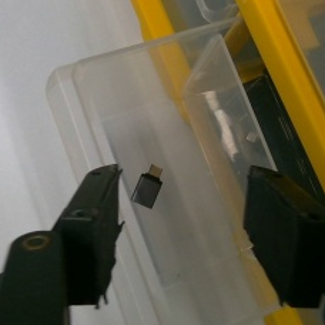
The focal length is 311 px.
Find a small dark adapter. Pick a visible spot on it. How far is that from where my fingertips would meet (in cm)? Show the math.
Where the fingertips would meet: at (176, 183), depth: about 11.2 cm
Small dark adapter: at (148, 188), depth: about 19.2 cm
Ahead = object depth - fingertip depth = 19.2 - 11.2 = 8.0 cm
Right of the fingertips: about -1.1 cm
Down from the fingertips: about 0.8 cm
Straight-line distance = sqrt(ahead^2 + right^2 + down^2) = sqrt(8.0^2 + (-1.1)^2 + 0.8^2) = 8.1 cm
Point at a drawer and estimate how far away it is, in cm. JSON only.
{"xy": [164, 102], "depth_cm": 23.6}
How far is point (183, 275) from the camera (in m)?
0.217
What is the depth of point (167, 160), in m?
0.229
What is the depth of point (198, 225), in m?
0.225
